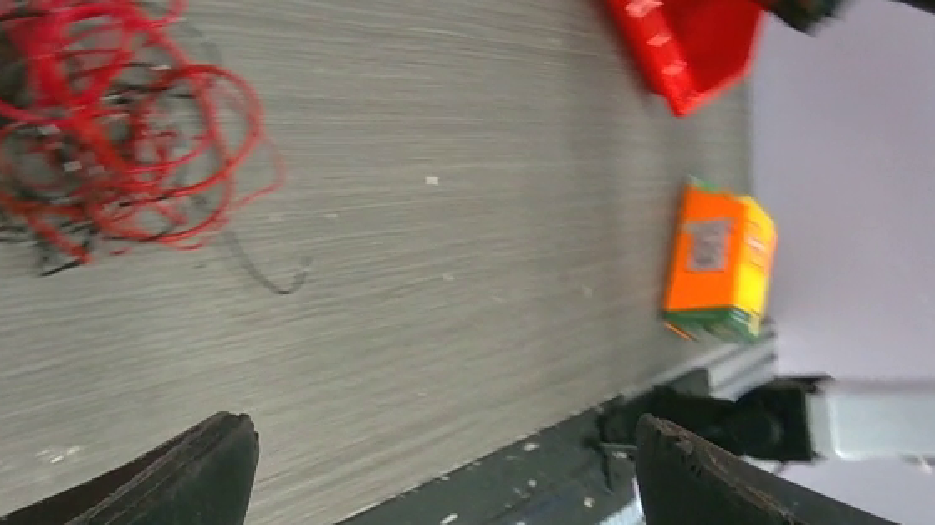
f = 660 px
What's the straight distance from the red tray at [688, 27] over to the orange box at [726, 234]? 0.203 m
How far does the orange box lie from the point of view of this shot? 0.603 m
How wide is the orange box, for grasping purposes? 0.091 m
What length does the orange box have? 0.132 m
